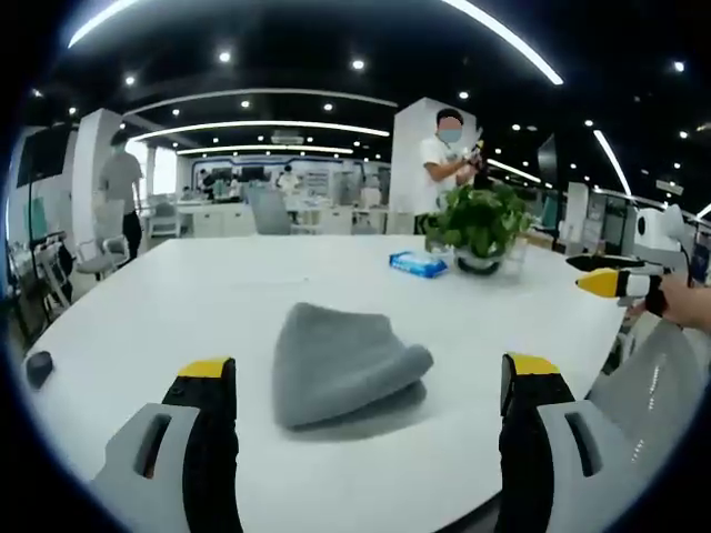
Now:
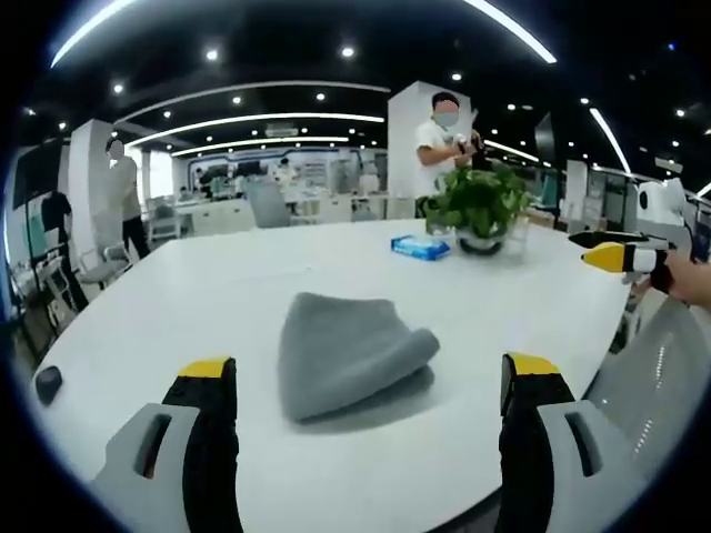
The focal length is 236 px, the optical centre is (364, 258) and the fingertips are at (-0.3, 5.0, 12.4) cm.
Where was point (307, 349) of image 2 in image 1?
[303, 358]
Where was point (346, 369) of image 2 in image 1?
[340, 379]
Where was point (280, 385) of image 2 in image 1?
[275, 392]
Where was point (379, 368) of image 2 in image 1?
[373, 380]
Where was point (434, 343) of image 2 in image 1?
[428, 359]
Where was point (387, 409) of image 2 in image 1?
[380, 420]
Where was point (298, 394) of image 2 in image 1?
[292, 402]
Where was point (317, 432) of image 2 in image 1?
[310, 439]
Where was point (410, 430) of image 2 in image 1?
[403, 441]
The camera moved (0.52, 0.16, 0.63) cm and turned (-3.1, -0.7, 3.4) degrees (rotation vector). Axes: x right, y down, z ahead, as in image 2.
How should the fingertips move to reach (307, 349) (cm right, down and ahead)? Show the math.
Same point in image 1: (303, 358)
Lens distortion: small
Without the rotation = (303, 358) rotated by (3.1, 0.7, -3.4) degrees = (313, 346)
Shift in x = 313 − 307 = 6 px, too small to triangulate
Depth by eye ≈ 26.2 cm
Right of the camera ≈ -6.8 cm
Down from the camera ≈ 10.9 cm
From the fingertips = (right, down, depth) − fingertips = (-6.8, 10.9, 26.2) − (-0.3, 5.0, 12.4) = (-6.5, 5.9, 13.8) cm
Between the fingers? no
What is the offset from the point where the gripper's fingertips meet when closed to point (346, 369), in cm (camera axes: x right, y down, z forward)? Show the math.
Same point in image 1: (340, 379)
Lens distortion: small
Without the rotation = (340, 379) rotated by (3.1, 0.7, -3.4) degrees = (350, 364)
Shift in y = 364 − 369 = -5 px, too small to triangulate
Depth by eye ≈ 23.5 cm
Right of the camera ≈ -2.0 cm
Down from the camera ≈ 12.0 cm
From the fingertips = (right, down, depth) − fingertips = (-2.0, 12.0, 23.5) − (-0.3, 5.0, 12.4) = (-1.7, 7.0, 11.1) cm
Between the fingers? no
